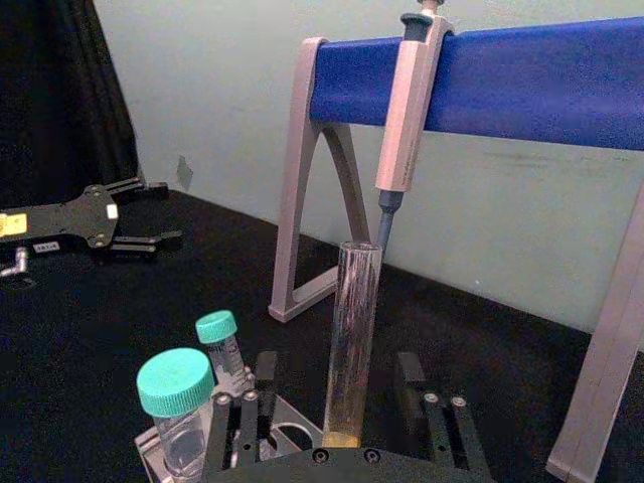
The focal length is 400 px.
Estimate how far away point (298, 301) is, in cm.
43.6
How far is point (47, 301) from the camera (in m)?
0.484
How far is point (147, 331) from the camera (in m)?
0.420
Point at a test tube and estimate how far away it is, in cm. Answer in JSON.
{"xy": [360, 259], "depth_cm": 16.3}
